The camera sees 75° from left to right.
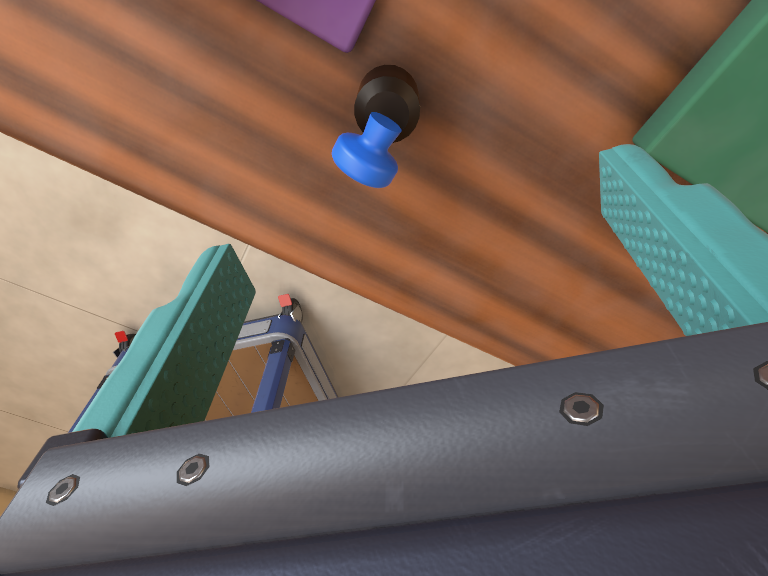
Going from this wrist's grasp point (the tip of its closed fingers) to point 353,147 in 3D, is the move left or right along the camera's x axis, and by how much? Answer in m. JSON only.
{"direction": "left", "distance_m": 0.023}

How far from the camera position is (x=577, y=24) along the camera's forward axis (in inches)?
10.54

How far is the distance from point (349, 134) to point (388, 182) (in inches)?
1.28

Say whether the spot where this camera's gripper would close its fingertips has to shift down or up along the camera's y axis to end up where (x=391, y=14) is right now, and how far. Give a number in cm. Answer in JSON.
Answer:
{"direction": "up", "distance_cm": 12.9}

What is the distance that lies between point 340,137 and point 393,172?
3.3 cm

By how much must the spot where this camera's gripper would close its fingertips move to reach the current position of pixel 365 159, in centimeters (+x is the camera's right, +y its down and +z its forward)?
(-1.7, -4.7, 9.9)

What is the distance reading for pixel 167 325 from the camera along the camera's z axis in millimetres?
124

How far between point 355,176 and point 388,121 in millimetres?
34

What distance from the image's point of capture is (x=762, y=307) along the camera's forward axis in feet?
0.256

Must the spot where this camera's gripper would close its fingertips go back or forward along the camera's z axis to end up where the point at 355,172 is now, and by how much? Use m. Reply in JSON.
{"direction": "forward", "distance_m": 0.101}

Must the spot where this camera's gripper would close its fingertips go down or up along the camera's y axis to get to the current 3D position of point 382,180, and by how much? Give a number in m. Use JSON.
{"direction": "up", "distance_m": 0.038}

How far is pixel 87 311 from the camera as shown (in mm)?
1413

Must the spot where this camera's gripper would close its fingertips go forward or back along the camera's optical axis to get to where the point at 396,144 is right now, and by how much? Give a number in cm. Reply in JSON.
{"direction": "forward", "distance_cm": 15.8}

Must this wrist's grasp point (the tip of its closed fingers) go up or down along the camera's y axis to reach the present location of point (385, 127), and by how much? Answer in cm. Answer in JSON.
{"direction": "up", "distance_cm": 6.2}

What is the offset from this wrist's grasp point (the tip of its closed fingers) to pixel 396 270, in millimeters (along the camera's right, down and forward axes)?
(1, 5, 213)

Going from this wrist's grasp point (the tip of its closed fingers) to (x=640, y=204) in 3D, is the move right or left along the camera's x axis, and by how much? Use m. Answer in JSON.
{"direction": "right", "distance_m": 0.050}

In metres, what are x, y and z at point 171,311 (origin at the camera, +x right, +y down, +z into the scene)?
(-0.055, 0.006, 0.129)

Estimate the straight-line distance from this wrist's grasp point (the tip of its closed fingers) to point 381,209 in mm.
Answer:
188

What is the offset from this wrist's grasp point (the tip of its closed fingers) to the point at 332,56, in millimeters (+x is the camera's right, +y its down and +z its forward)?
(-37, -113, 129)

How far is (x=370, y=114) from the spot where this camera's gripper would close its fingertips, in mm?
123
